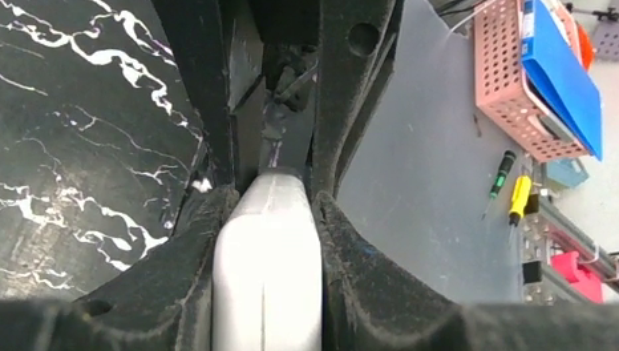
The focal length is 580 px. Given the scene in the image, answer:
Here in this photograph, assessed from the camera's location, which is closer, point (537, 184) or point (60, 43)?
point (60, 43)

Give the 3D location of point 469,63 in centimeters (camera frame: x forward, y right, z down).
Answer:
(88.7, 24.6, -17.4)

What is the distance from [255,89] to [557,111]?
30.52 inches

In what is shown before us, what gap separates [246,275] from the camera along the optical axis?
0.274 ft

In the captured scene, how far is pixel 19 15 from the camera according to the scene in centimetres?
40.7

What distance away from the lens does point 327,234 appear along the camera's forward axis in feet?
0.366

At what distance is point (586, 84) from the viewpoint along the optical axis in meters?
0.935

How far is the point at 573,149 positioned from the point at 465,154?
0.213 metres

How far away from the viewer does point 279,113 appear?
1.847 ft

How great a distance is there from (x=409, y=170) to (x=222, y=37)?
56.8cm

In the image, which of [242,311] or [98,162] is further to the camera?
[98,162]

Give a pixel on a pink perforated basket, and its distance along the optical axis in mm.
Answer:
(506, 69), 835 mm

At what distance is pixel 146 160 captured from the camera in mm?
451

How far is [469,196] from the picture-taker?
30.55 inches

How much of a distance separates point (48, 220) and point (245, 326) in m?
0.349

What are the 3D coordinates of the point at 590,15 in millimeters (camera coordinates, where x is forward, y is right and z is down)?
(2841, 1391, -795)

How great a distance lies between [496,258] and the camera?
2.548ft

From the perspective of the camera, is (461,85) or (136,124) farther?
(461,85)
